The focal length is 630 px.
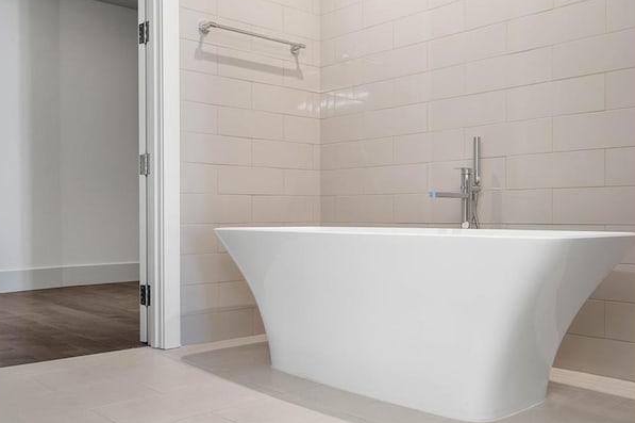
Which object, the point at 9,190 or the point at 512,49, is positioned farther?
the point at 9,190

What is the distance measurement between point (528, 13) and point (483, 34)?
25cm

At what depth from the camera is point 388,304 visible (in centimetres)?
227

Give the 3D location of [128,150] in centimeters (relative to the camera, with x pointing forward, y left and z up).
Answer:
(656, 196, 63)

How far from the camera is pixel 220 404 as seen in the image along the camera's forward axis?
2.36m

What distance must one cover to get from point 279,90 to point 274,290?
1577 millimetres

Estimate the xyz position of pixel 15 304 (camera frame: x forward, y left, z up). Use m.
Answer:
(4.96, 2.36, -0.72)

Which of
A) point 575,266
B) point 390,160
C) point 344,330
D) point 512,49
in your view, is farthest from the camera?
point 390,160

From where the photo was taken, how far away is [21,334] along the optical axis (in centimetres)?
377

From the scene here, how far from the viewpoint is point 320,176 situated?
4.09 meters

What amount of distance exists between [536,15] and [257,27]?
1.62 meters

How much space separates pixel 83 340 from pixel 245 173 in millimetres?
1318

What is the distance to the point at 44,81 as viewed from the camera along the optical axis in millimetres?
5926

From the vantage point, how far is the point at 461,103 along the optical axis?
3.24m

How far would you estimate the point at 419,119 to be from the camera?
3.45 meters

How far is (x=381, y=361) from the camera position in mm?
2350

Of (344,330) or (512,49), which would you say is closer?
(344,330)

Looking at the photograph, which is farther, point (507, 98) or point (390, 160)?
point (390, 160)

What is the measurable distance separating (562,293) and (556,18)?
1420 millimetres

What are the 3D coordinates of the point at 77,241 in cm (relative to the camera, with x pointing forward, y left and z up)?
(614, 233, -29)

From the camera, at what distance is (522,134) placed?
117 inches

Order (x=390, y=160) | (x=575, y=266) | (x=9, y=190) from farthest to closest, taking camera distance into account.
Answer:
(x=9, y=190), (x=390, y=160), (x=575, y=266)

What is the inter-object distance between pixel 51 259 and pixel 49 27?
2.18 meters
